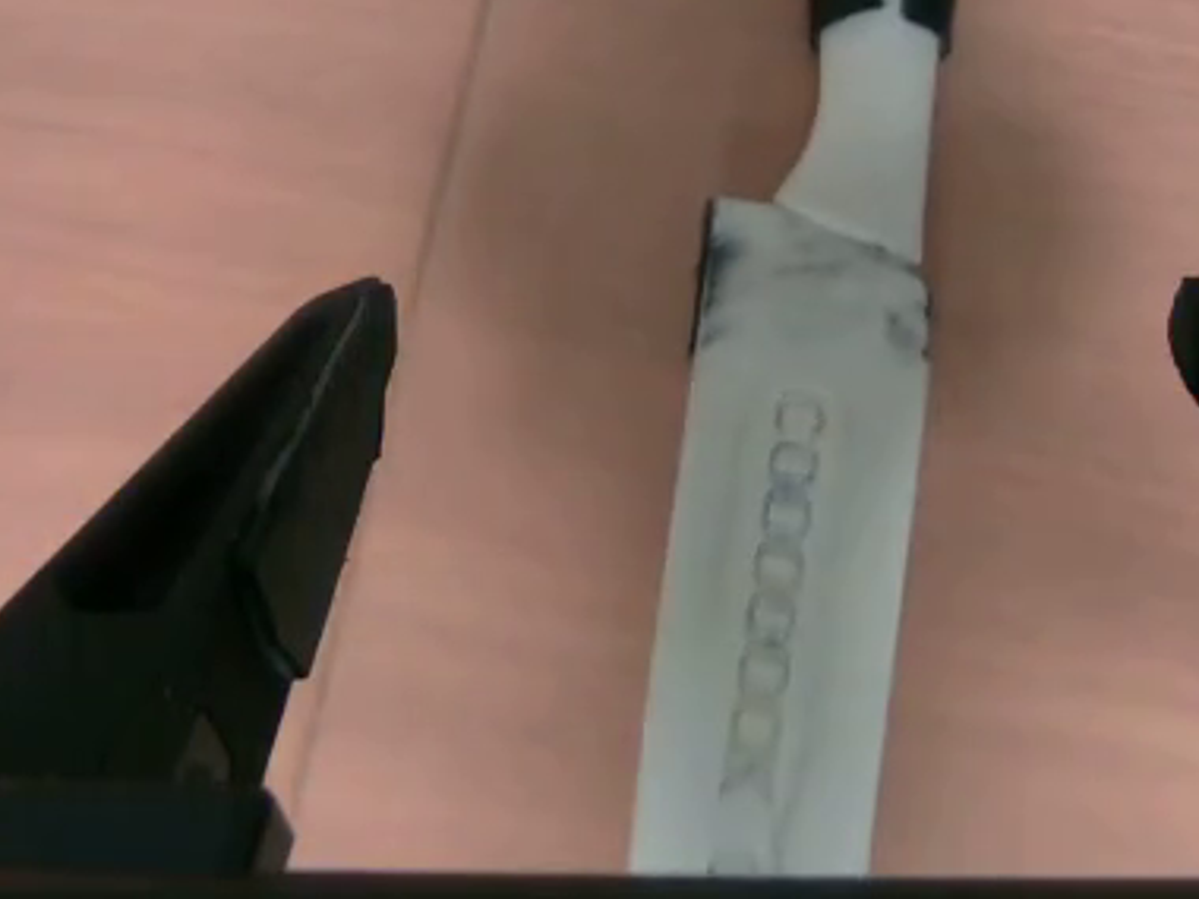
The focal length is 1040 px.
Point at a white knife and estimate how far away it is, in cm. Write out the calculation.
Location: (771, 663)
Endpoints: (702, 307), (927, 335)
Apparent size = √((927 - 702)² + (335 - 307)²) = 227 px
Actual size ≈ 4.4 cm
Distance = focal length × actual size / apparent size = 1040 × 4.4 / 227 = 20.2 cm
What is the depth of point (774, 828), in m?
0.179
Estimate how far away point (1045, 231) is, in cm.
21.2
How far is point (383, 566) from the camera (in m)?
0.200
